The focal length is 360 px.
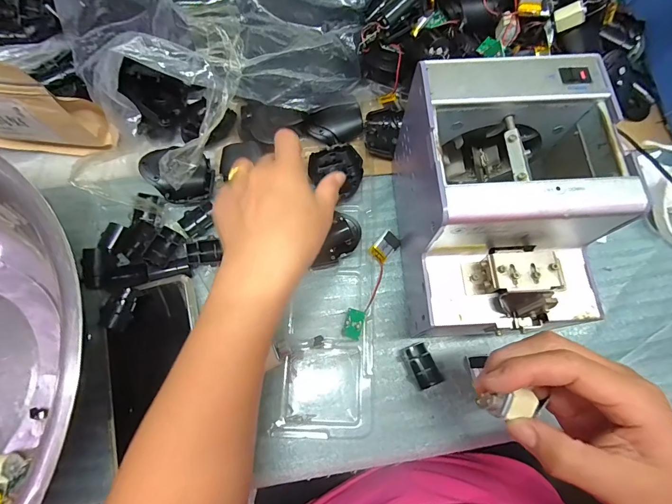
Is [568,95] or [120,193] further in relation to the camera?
[120,193]

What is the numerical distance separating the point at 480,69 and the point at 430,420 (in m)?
0.278

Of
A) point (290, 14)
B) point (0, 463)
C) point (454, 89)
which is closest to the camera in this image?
point (454, 89)

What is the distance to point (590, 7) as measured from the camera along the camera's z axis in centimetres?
35.3

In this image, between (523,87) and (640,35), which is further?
(640,35)

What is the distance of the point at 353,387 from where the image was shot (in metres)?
0.317

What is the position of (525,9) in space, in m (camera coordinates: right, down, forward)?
(0.177, -0.228, 0.336)

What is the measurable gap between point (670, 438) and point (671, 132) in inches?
14.10

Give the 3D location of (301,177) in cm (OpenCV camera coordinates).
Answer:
(-2.7, -5.8, 27.7)

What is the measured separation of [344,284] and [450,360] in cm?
11.8

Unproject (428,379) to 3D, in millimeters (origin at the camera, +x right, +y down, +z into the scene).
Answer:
(81, 112, 315)

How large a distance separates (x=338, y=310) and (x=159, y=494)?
0.189 meters

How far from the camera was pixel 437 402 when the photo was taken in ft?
1.028

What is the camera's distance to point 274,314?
0.795 feet

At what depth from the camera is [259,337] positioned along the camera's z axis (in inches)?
9.26

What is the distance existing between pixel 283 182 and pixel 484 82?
0.154 metres

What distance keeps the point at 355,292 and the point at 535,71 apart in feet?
0.730

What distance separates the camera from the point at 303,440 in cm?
30.8

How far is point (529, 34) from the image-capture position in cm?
35.8

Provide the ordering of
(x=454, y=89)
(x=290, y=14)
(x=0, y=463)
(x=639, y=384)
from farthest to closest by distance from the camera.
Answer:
(x=290, y=14), (x=0, y=463), (x=454, y=89), (x=639, y=384)

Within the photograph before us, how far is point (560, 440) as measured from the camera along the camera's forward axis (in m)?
0.194

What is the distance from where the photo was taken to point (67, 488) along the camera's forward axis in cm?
29.1

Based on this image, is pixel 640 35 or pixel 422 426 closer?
pixel 422 426
